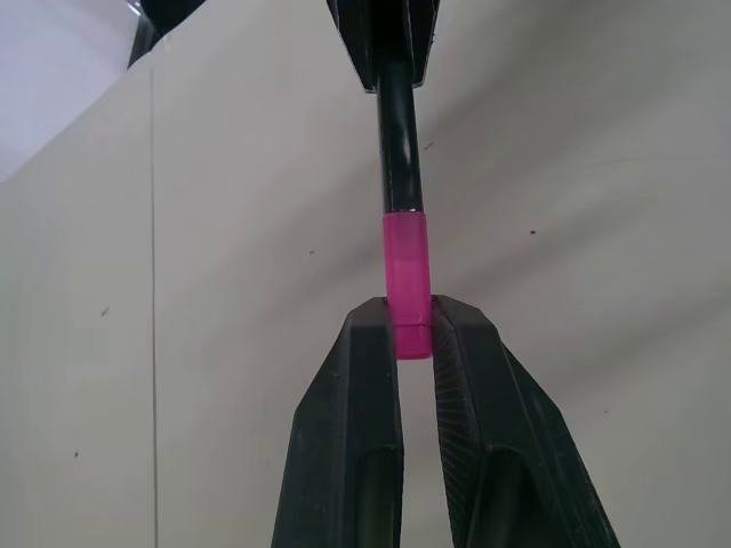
**Question:** What's the span of the small pink stub along its longest direction? In centimetres, please.
**Answer:** 3.2 cm

